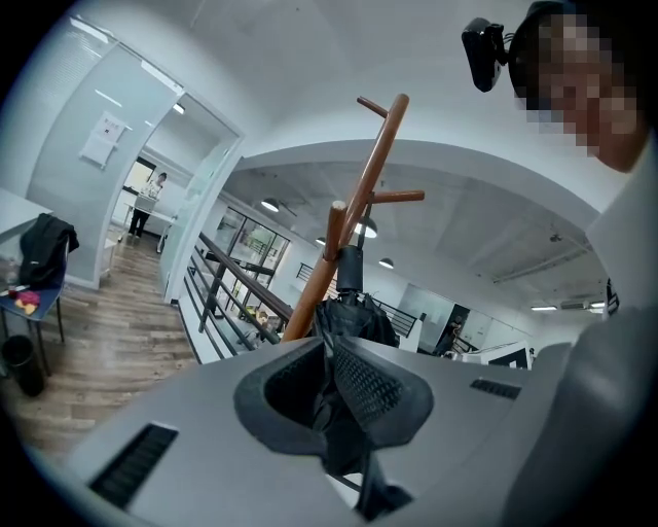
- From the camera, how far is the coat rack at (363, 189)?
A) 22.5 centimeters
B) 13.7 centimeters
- A
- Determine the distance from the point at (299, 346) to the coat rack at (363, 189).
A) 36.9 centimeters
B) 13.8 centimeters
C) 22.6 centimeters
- C
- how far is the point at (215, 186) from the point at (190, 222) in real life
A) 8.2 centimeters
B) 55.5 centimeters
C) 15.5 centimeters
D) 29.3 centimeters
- B
